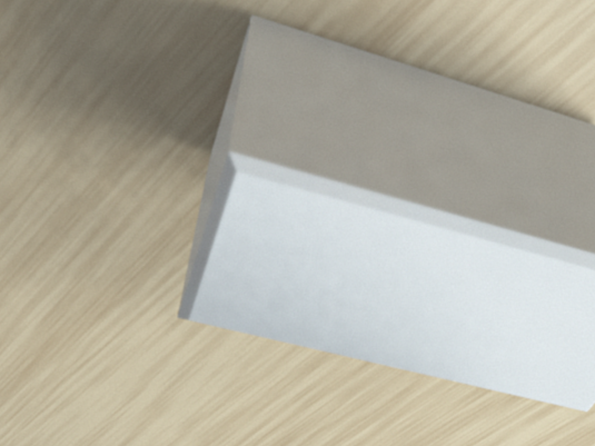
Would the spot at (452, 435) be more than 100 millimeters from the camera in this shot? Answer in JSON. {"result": true}
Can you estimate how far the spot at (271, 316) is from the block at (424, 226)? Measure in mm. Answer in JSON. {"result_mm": 25}
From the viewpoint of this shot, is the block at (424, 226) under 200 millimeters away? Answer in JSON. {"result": true}
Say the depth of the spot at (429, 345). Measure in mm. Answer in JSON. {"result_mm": 107}
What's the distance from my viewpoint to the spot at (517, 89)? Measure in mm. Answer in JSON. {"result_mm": 132}
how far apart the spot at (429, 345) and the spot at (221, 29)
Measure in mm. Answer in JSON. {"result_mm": 61}
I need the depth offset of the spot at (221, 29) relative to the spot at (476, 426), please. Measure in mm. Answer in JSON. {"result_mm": -61}
